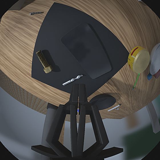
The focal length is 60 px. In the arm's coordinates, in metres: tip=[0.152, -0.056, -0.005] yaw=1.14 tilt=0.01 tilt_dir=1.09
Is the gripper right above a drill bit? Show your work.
Drill bit: at (72, 80)
Going straight down, the gripper lands at: (79, 67)
Offset right in the image ≈ -0.021 m
Offset up in the image ≈ -0.044 m
Image right, in the arm's axes = (cos(yaw), sin(yaw)) = (cos(1.14), sin(1.14)) = (0.418, 0.909)
Image up, in the arm's axes = (-sin(yaw), cos(yaw)) = (-0.909, 0.418)
Move = offset right · image right + offset up · image up = -0.021 · (0.418, 0.909) + (-0.044) · (-0.909, 0.418) = (0.031, -0.037) m
Goal = tip + move = (0.152, -0.056) + (0.031, -0.037) = (0.183, -0.093) m
Length of the move = √(0.031² + (-0.037)²) = 0.048 m
Lined up (within 0.02 m)? 0.048 ≥ 0.02, so no
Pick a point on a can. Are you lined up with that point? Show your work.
Can: at (138, 59)
Going straight down, the gripper lands at: (79, 67)
Offset right in the image ≈ 0.154 m
Offset up in the image ≈ 0.062 m
Image right, in the arm's axes = (cos(yaw), sin(yaw)) = (cos(1.14), sin(1.14)) = (0.418, 0.909)
Image up, in the arm's axes = (-sin(yaw), cos(yaw)) = (-0.909, 0.418)
Move = offset right · image right + offset up · image up = 0.154 · (0.418, 0.909) + 0.062 · (-0.909, 0.418) = (0.008, 0.166) m
Goal = tip + move = (0.152, -0.056) + (0.008, 0.166) = (0.160, 0.110) m
Length of the move = √(0.008² + 0.166²) = 0.166 m
Lined up (within 0.02 m)? 0.166 ≥ 0.02, so no
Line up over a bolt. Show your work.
Bolt: at (44, 62)
Going straight down, the gripper lands at: (79, 67)
Offset right in the image ≈ -0.090 m
Offset up in the image ≈ 0.024 m
Image right, in the arm's axes = (cos(yaw), sin(yaw)) = (cos(1.14), sin(1.14)) = (0.418, 0.909)
Image up, in the arm's axes = (-sin(yaw), cos(yaw)) = (-0.909, 0.418)
Move = offset right · image right + offset up · image up = -0.090 · (0.418, 0.909) + 0.024 · (-0.909, 0.418) = (-0.059, -0.072) m
Goal = tip + move = (0.152, -0.056) + (-0.059, -0.072) = (0.093, -0.128) m
Length of the move = √((-0.059)² + (-0.072)²) = 0.093 m
Lined up already (within 0.02 m)? 0.093 ≥ 0.02, so no
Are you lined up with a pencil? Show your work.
Pencil: at (114, 107)
Going straight down, the gripper lands at: (79, 67)
Offset right in the image ≈ 0.264 m
Offset up in the image ≈ -0.307 m
Image right, in the arm's axes = (cos(yaw), sin(yaw)) = (cos(1.14), sin(1.14)) = (0.418, 0.909)
Image up, in the arm's axes = (-sin(yaw), cos(yaw)) = (-0.909, 0.418)
Move = offset right · image right + offset up · image up = 0.264 · (0.418, 0.909) + (-0.307) · (-0.909, 0.418) = (0.389, 0.112) m
Goal = tip + move = (0.152, -0.056) + (0.389, 0.112) = (0.541, 0.056) m
Length of the move = √(0.389² + 0.112²) = 0.405 m
Lined up (within 0.02 m)? 0.405 ≥ 0.02, so no
